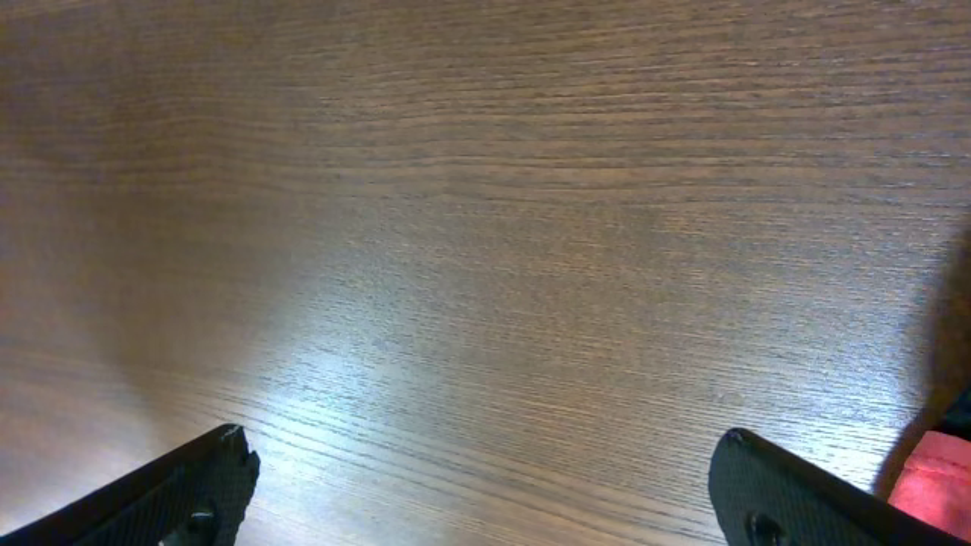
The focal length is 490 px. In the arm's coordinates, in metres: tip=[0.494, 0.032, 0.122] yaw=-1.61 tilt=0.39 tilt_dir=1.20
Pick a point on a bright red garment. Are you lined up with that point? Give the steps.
Bright red garment: pixel (932, 490)
Going straight down, the gripper lands at: (594, 268)
Gap right in the picture ≈ 0.127 m
Gap up in the picture ≈ -0.065 m
Picture right, in the arm's axes = (cos(yaw), sin(yaw)) = (cos(-1.61), sin(-1.61)) = (-0.039, -0.999)
Picture up, in the arm's axes = (-sin(yaw), cos(yaw)) = (0.999, -0.039)
Move = gap right · picture right + gap up · picture up = 0.127 · (-0.039, -0.999) + (-0.065) · (0.999, -0.039) = (-0.070, -0.124) m
New position = tip + move = (0.494, 0.032) + (-0.070, -0.124) = (0.424, -0.092) m
Length of the move = √((-0.070)² + (-0.124)²) = 0.142 m
Lined up (within 0.02 m)? 0.142 ≥ 0.02, so no
